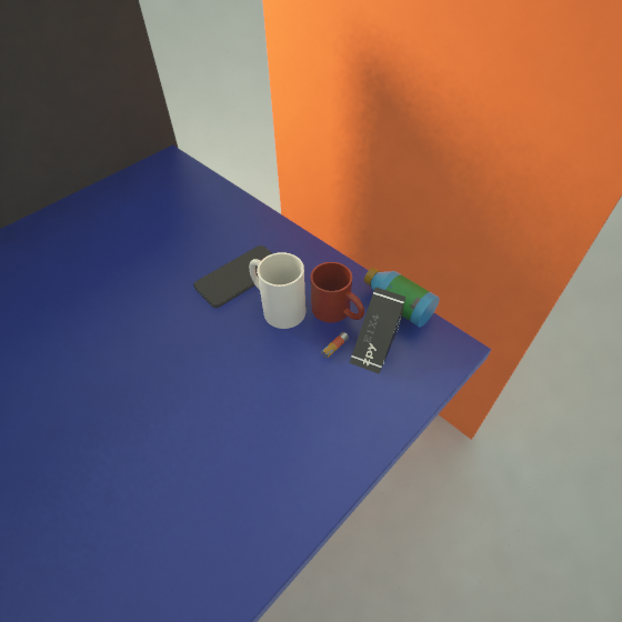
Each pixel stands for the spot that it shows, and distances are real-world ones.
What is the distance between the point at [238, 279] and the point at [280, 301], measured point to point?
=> 14.6 cm
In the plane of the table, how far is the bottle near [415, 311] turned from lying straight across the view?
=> 43°
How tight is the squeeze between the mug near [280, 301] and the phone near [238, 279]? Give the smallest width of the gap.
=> 2.8 cm
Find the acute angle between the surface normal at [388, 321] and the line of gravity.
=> 39°
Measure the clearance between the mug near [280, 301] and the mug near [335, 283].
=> 1.0 cm
